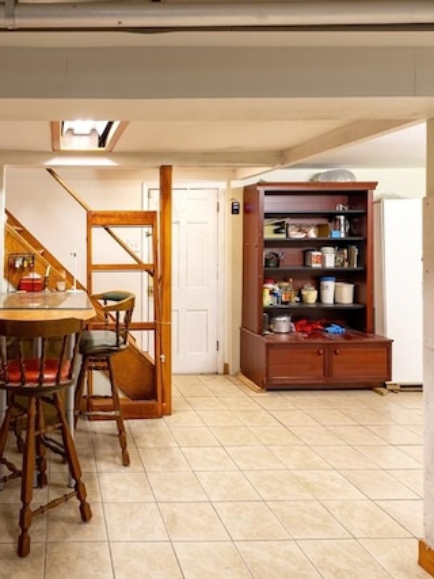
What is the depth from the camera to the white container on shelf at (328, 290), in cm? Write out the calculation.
Opposite edges: (327, 276), (327, 304)
True span parallel to the image plane: about 29.0 cm
Span in the image = 304 - 276 = 28 px
Focal length: about 600 px
Depth = focal length * true span / span in the image = 600 * 29.0 / 28 = 621.4 cm
